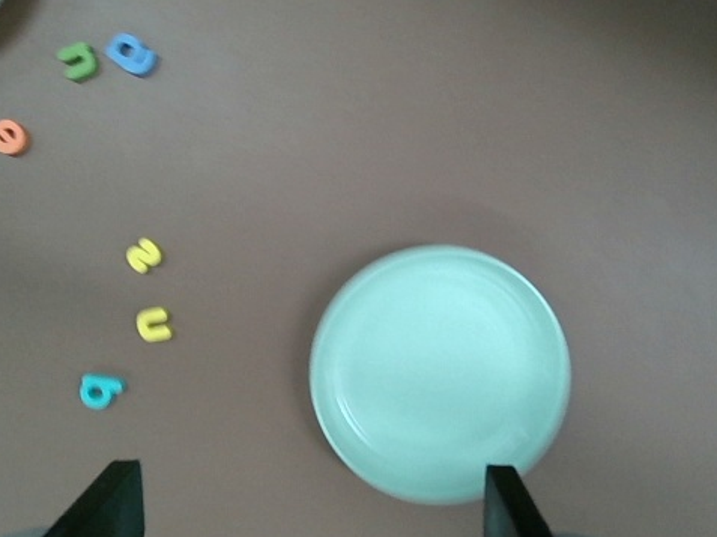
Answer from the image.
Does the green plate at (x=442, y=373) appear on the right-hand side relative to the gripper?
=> Yes.
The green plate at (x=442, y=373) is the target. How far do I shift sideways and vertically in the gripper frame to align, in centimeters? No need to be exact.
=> Right by 8 centimeters, then down by 6 centimeters.
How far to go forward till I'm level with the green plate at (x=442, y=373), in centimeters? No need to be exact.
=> 30 centimeters.
